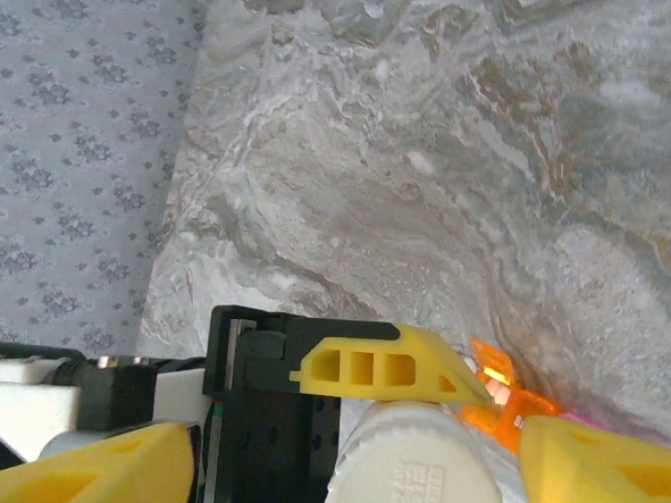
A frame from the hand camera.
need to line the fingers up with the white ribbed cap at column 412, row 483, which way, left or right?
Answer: Right
